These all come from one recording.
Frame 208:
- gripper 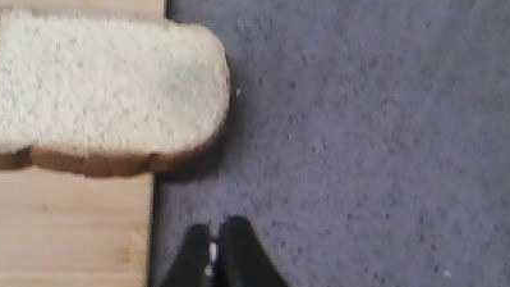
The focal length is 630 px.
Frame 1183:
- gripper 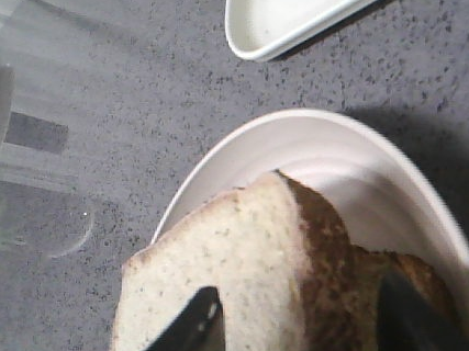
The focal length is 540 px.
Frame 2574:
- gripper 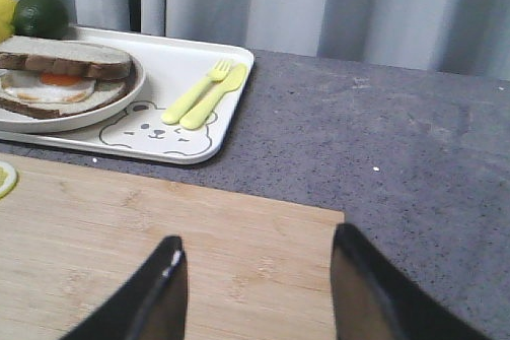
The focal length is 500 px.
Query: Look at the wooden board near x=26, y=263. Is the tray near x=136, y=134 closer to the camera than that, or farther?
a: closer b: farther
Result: b: farther
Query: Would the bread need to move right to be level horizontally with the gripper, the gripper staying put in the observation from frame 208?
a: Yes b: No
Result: a: Yes
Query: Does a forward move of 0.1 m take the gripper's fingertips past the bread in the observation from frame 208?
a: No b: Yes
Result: a: No
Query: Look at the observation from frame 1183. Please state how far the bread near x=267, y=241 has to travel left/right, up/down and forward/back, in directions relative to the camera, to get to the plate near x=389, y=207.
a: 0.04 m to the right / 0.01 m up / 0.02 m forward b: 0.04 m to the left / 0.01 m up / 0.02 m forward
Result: a: 0.04 m to the right / 0.01 m up / 0.02 m forward
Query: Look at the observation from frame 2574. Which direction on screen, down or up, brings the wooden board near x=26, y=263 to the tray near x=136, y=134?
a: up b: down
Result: a: up
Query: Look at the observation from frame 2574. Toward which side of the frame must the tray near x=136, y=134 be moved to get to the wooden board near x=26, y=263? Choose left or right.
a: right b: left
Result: b: left
